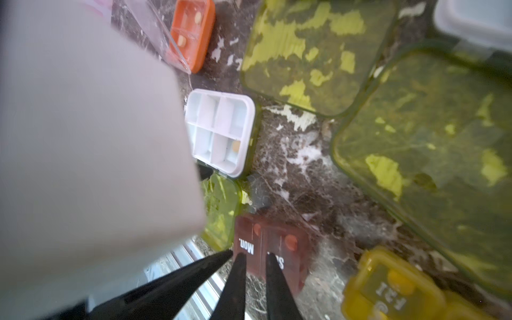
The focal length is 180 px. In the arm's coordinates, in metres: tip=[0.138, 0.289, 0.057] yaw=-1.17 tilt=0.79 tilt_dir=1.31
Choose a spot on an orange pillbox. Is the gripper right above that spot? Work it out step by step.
Orange pillbox: pixel (193, 30)
Spot straight below the gripper: (282, 242)
Gap right in the picture ≈ -0.112 m
Gap up in the picture ≈ 0.178 m
Picture right, in the arm's axes = (cos(yaw), sin(yaw)) = (cos(-1.17), sin(-1.17)) = (0.390, -0.921)
Picture up, in the arm's axes = (-sin(yaw), cos(yaw)) = (0.921, 0.390)
Move = gap right * picture right + gap up * picture up = -0.112 * (0.390, -0.921) + 0.178 * (0.921, 0.390) = (0.120, 0.173) m
Goal = tip + move = (0.138, 0.289) + (0.120, 0.173) = (0.258, 0.462) m
Length of the move = sqrt(0.120^2 + 0.173^2) = 0.211 m
Lined up (within 0.02 m)? 0.211 >= 0.02, so no
